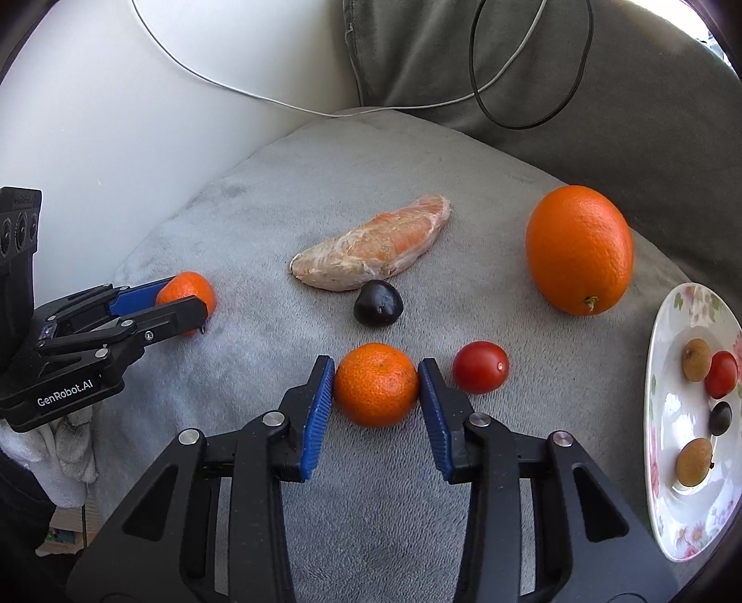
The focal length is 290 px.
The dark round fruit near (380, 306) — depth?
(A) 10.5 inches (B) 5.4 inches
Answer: B
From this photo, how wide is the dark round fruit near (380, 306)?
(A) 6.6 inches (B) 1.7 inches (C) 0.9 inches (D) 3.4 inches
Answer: C
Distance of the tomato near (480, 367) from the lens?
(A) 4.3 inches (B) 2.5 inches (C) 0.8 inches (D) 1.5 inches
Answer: A
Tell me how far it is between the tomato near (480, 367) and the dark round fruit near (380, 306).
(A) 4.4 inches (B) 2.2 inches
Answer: B
